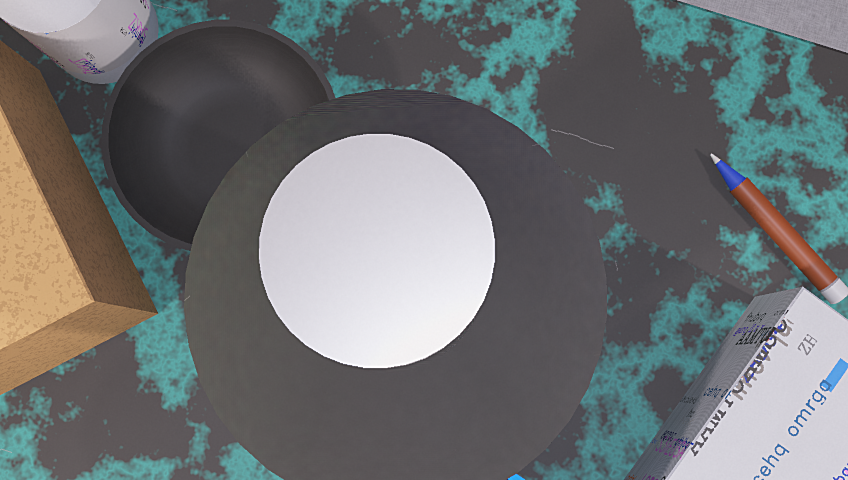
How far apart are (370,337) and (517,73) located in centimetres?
34.1

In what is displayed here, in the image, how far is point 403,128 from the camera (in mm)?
174

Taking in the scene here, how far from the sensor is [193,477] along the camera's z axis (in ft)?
1.39

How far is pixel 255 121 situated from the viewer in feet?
1.44

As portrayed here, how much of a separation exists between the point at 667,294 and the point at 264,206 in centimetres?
30.1

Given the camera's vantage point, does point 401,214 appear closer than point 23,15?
Yes

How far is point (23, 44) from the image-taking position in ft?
1.47

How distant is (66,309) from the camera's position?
0.35m

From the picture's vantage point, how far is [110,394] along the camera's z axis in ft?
1.40

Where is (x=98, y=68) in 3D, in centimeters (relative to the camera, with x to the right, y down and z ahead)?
(-14.3, -7.5, 42.5)

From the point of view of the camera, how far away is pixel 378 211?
0.404 ft

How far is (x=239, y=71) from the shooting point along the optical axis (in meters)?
0.44

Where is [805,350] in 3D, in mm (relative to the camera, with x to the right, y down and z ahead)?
(148, 43, 373)

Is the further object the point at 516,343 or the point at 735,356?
the point at 735,356

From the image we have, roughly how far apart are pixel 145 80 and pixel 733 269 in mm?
276

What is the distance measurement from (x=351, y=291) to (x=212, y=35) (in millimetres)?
330

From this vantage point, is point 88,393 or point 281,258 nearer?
point 281,258
